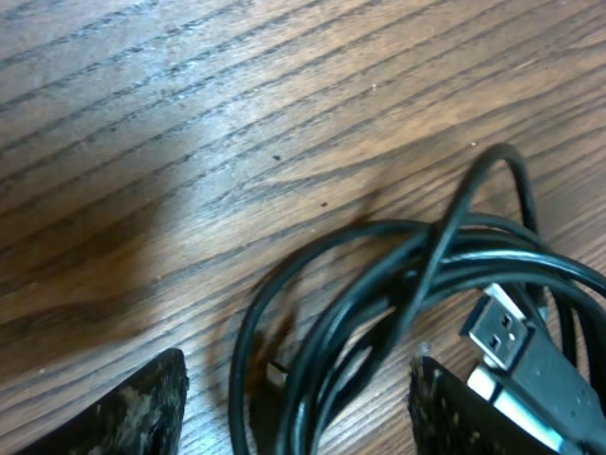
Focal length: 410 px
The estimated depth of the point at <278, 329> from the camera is 5in.
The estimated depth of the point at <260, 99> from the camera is 4in.
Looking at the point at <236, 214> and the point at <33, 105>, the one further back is the point at <236, 214>.
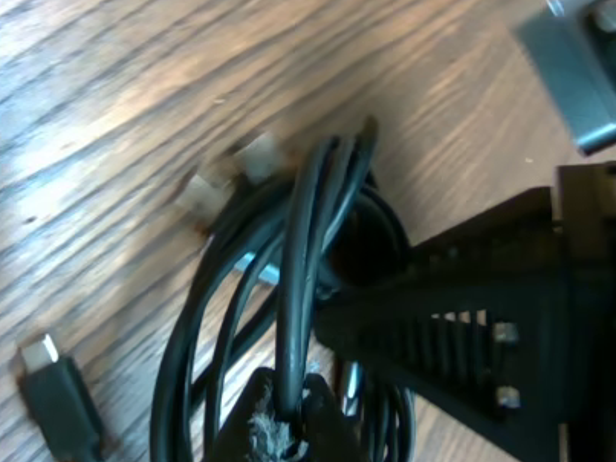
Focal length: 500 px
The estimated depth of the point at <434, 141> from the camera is 9in.
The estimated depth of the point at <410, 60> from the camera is 8in.
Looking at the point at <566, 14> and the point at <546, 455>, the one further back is the point at <546, 455>.
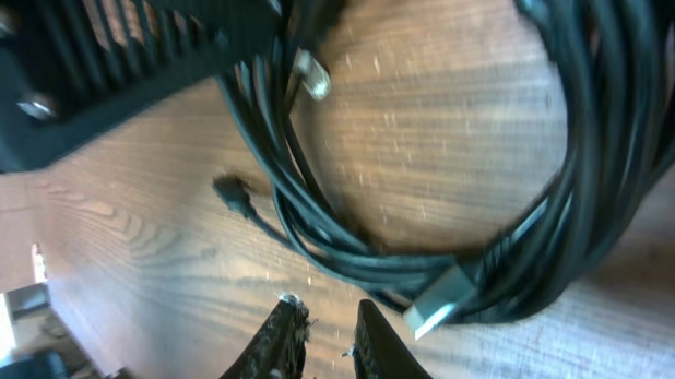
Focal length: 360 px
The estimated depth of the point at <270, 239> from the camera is 7in.
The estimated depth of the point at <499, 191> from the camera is 4in.
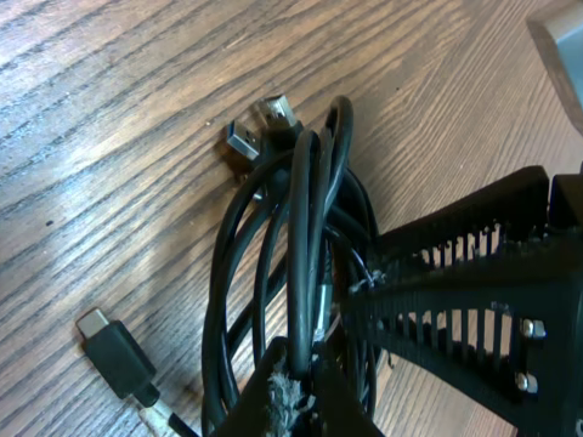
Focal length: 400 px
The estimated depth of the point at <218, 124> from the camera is 6in.
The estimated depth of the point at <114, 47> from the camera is 5in.
